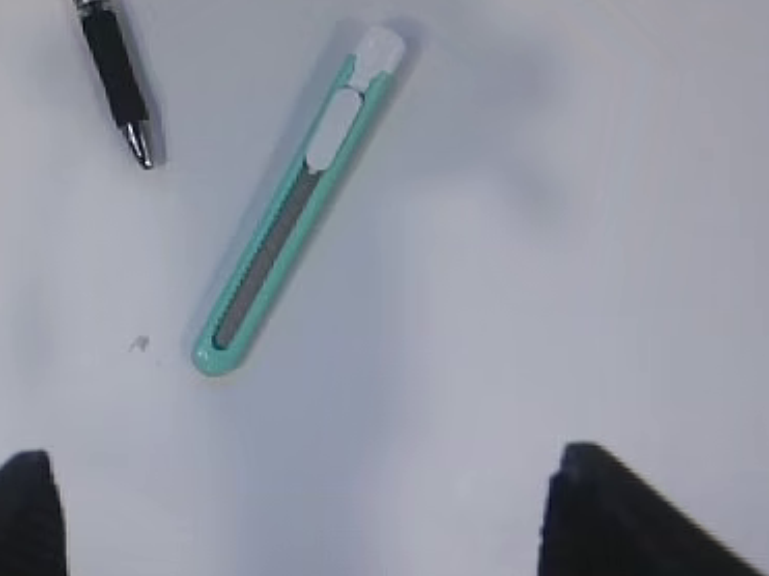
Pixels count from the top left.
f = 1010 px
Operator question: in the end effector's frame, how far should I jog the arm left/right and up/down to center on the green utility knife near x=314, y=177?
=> right by 0.9 cm; down by 3.8 cm
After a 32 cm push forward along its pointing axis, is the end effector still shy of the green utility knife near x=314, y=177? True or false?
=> false
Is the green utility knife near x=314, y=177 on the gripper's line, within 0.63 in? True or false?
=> false
